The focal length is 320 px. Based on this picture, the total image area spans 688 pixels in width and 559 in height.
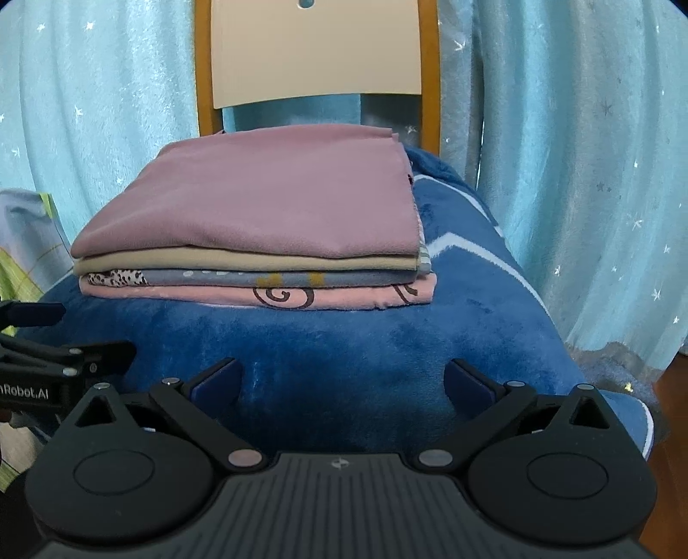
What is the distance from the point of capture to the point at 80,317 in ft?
0.598

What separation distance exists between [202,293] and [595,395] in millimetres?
205

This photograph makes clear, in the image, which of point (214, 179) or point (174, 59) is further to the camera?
point (174, 59)

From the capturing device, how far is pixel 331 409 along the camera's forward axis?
0.136 m

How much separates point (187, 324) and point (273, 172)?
0.123 m

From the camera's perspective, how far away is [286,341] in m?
0.164

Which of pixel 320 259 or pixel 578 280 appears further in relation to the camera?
pixel 578 280

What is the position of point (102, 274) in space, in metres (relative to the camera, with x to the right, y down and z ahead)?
(-0.188, -0.011, 0.198)

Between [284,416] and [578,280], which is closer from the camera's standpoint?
[284,416]

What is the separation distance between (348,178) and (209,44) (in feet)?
2.272

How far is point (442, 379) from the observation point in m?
0.145

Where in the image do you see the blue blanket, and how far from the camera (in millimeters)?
[352,357], 157 millimeters

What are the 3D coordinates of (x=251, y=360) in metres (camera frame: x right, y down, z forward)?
(-0.046, 0.037, 0.155)

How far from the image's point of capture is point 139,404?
2.83 inches

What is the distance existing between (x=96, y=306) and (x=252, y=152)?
18.2 centimetres

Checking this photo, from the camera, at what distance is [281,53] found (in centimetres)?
55.3

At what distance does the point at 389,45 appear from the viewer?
42.3cm

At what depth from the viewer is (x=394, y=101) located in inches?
17.52
